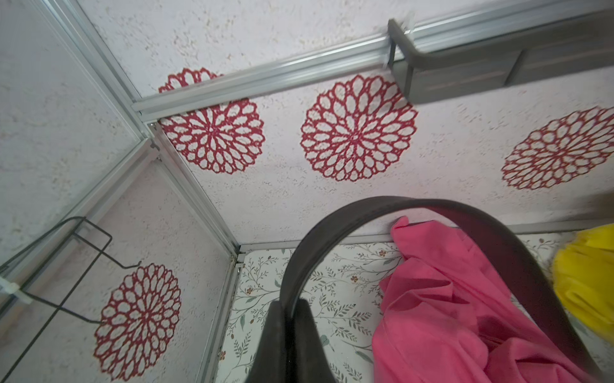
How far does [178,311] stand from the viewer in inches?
17.77

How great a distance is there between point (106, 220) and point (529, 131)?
70.5 cm

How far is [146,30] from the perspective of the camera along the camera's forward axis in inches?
12.66

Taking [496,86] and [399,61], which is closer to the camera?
[496,86]

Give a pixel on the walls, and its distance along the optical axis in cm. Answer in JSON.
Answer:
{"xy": [266, 198], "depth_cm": 54.7}

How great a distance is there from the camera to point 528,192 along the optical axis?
441 mm

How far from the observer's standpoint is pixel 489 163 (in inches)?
16.26

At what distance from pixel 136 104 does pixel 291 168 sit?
12.04 inches

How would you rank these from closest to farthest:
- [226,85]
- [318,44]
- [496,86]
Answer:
1. [496,86]
2. [318,44]
3. [226,85]

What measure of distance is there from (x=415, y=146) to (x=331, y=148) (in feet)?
0.521

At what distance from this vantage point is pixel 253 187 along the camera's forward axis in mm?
524

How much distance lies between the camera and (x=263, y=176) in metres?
0.499

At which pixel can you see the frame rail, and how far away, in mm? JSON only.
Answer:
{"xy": [266, 80], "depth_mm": 340}

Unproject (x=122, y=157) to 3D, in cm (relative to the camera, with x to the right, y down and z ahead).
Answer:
(-29.2, -5.2, 37.1)

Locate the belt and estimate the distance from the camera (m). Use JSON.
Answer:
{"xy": [398, 201], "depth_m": 0.088}

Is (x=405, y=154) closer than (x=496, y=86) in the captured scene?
No

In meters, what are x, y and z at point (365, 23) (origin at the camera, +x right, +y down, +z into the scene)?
(0.098, -0.210, 0.289)

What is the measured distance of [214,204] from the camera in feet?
1.898

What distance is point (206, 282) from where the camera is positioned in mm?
539

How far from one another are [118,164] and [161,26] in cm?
21.2
